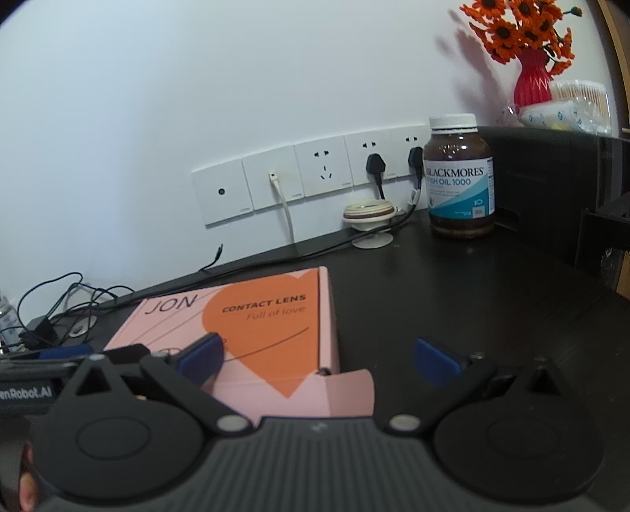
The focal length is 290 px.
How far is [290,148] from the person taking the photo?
43.8 cm

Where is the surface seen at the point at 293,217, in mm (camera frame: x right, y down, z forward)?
(-38, -85, 481)

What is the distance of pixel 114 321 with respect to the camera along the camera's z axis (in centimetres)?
35.2

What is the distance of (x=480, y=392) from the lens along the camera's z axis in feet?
0.23

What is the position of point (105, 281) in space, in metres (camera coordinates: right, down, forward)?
(-0.392, 0.024, 0.440)

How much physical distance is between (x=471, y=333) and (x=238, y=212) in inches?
15.03

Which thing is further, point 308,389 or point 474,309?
point 474,309

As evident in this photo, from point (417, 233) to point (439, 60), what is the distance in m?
0.37

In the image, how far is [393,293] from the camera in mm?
284

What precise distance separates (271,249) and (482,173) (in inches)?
13.28

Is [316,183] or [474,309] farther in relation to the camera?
[316,183]

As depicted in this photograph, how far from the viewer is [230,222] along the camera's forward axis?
0.46 metres

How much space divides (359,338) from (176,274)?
36.6 centimetres

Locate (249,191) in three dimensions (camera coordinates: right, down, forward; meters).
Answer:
(-0.108, -0.125, 0.449)

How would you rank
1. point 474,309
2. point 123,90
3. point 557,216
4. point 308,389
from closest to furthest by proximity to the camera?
point 308,389 < point 474,309 < point 557,216 < point 123,90

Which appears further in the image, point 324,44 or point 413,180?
point 413,180

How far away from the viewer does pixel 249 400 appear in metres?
0.12

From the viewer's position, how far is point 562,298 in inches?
7.93

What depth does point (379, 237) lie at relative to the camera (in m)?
0.42

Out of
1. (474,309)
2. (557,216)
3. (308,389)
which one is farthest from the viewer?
(557,216)

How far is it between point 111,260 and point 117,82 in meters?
0.32

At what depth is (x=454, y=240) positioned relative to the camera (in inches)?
14.21

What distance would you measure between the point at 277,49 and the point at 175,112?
0.645 feet
